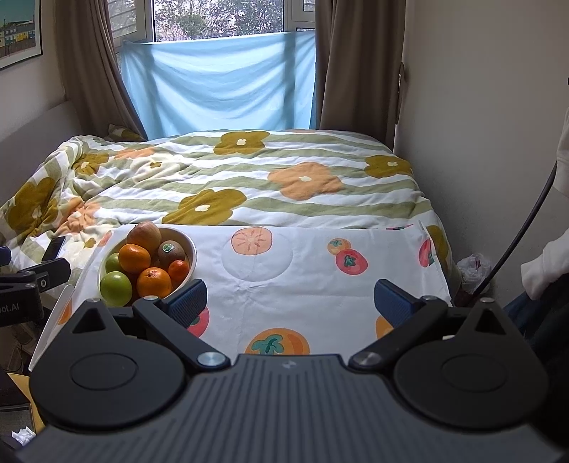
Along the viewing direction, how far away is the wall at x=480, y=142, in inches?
29.9 in.
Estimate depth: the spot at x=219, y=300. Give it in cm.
40.3 cm.
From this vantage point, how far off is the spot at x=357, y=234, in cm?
53.1 cm.
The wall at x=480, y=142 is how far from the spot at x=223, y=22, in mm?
1529 mm.
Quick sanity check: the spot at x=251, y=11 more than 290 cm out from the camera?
No.
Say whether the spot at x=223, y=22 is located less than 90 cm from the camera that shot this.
No.
